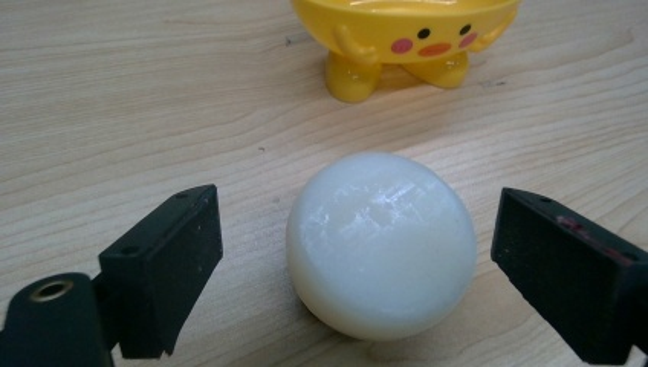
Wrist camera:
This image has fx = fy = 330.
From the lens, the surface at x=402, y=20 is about 14.1cm away.
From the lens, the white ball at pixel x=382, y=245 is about 10.5cm away.
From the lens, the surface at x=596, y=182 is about 17.3cm away.
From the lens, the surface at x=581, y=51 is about 23.4cm away.
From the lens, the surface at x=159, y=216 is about 7.6cm away.
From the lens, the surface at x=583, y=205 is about 16.5cm away.
